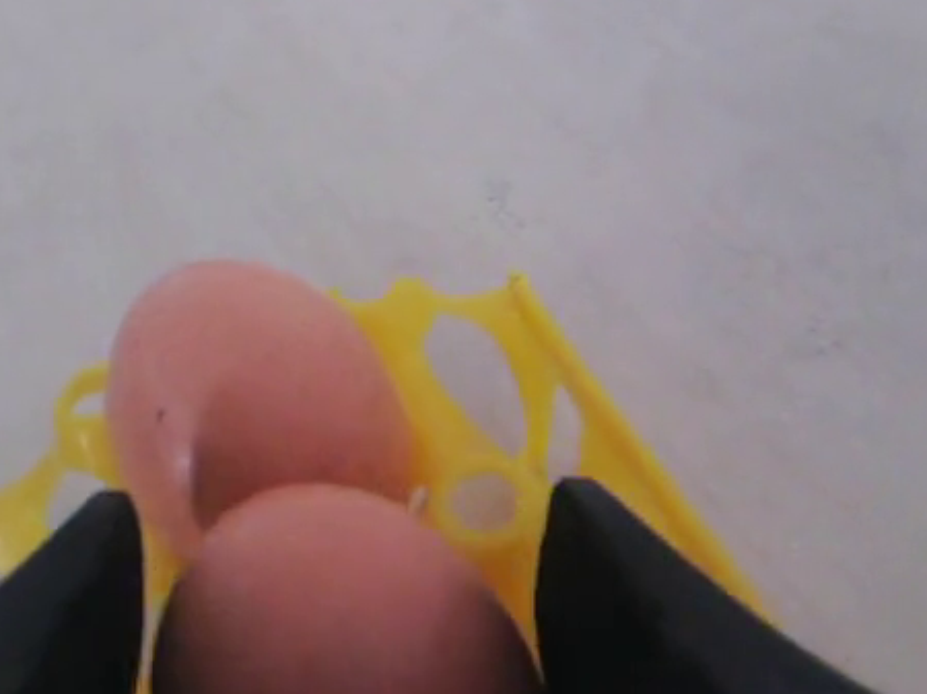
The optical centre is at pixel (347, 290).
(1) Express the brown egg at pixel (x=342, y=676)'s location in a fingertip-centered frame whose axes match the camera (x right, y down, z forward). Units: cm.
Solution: (0.0, 0.3, -2.7)
